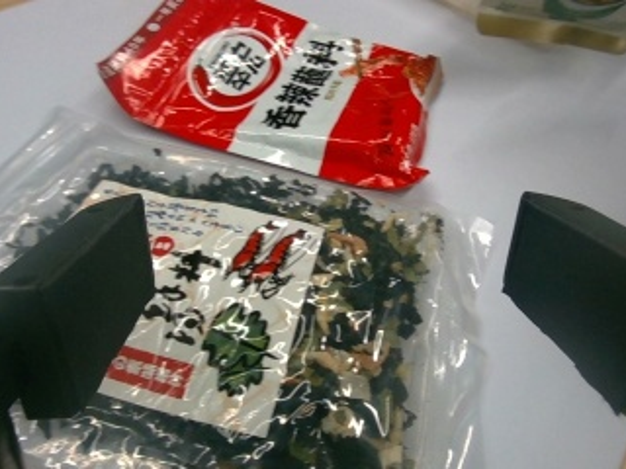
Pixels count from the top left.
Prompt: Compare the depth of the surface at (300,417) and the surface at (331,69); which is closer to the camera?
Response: surface at (300,417)

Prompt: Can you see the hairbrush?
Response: no

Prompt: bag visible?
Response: yes

